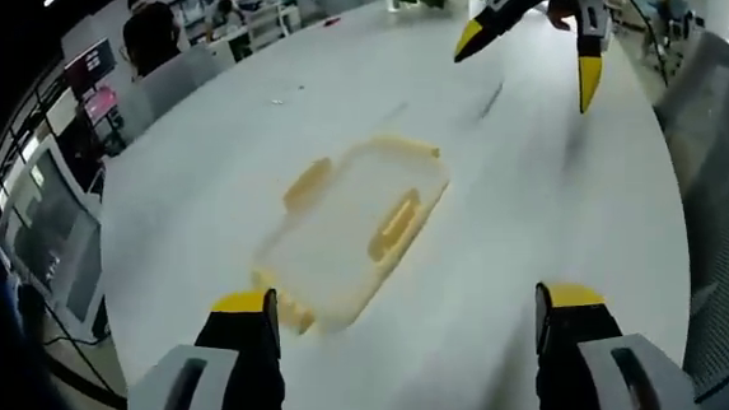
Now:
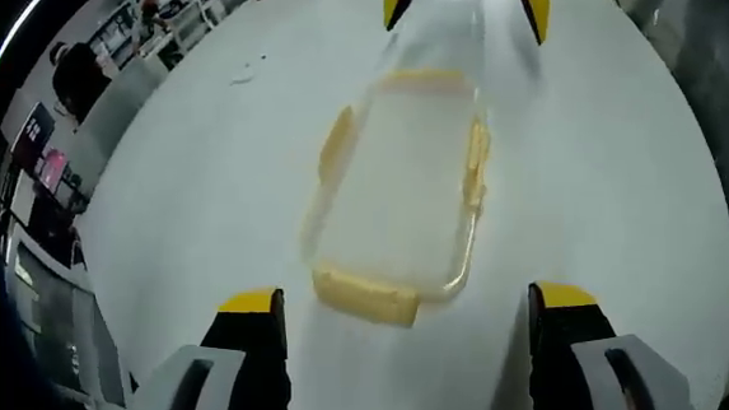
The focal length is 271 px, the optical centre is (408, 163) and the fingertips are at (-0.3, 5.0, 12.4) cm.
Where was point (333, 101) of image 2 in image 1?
[331, 146]
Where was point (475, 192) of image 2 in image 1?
[388, 254]
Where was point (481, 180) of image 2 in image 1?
[402, 244]
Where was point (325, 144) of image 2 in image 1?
[293, 185]
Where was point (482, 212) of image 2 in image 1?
[392, 272]
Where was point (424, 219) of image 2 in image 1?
[344, 263]
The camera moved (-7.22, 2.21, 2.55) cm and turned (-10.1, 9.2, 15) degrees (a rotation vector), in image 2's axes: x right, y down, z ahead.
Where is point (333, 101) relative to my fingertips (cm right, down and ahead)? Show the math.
Same point in image 1: (331, 146)
Lens distortion: small
Corrected for the turn = (331, 146) rotated by (10.1, -9.2, -15) degrees = (271, 123)
Disparity in x = 271 - 333 = -62 px
Pixels from centre = 271 - 408 = -137 px
Depth = (focal length * move right - pixels from centre * move ahead) / disparity = (271 * (-7.22) - (-137) * 2.55) / (-62) = (-1956.62 - (-349.35)) / (-62) = -1607.27 / (-62) = 25.9 cm
Right of the camera ~ -7.5 cm
Down from the camera ~ -6.3 cm
From the fingertips = (right, down, depth) - fingertips = (-7.5, -6.3, 25.9) - (-0.3, 5.0, 12.4) = (-7.2, -11.3, 13.5) cm
Between the fingers? no
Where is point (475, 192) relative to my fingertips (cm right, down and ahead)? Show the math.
Same point in image 1: (388, 254)
Lens distortion: small
Corrected for the turn = (388, 254) rotated by (10.1, -9.2, -15) degrees = (363, 212)
Disparity in x = 363 - 475 = -112 px
Pixels from centre = 363 - 408 = -45 px
Depth = (focal length * move right - pixels from centre * move ahead) / disparity = (271 * (-7.22) - (-45) * 2.55) / (-112) = (-1956.62 - (-114.75)) / (-112) = -1841.87 / (-112) = 16.4 cm
Right of the camera ~ 4.2 cm
Down from the camera ~ 1.8 cm
From the fingertips = (right, down, depth) - fingertips = (4.2, 1.8, 16.4) - (-0.3, 5.0, 12.4) = (4.5, -3.2, 4.0) cm
Between the fingers? no
